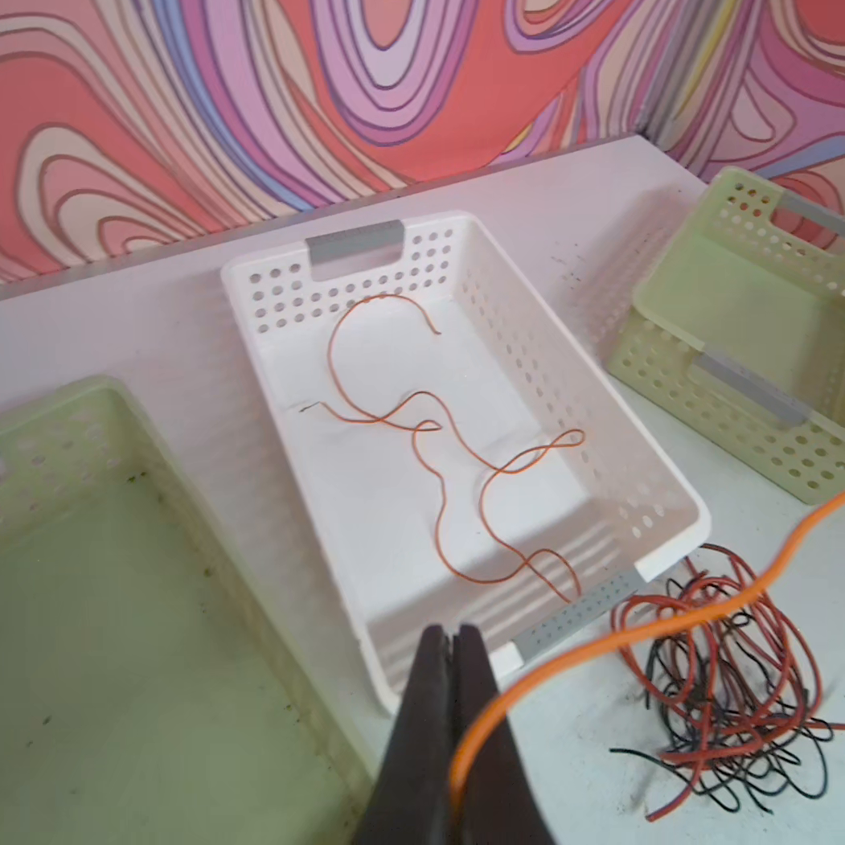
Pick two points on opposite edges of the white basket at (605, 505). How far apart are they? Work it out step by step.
True span ≈ 29.9 cm
Opposite edges: (398, 222), (555, 637)
Apparent span = √((555 - 398)² + (637 - 222)²) = 444 px
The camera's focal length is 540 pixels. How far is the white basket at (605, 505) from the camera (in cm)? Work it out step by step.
Depth = focal length × true span / apparent span = 540 × 29.9 / 444 = 36.4 cm
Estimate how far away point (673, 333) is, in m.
0.407
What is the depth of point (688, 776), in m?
0.306
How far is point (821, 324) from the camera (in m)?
0.572
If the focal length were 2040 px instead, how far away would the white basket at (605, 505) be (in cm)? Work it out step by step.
Depth = focal length × true span / apparent span = 2040 × 29.9 / 444 = 137.4 cm
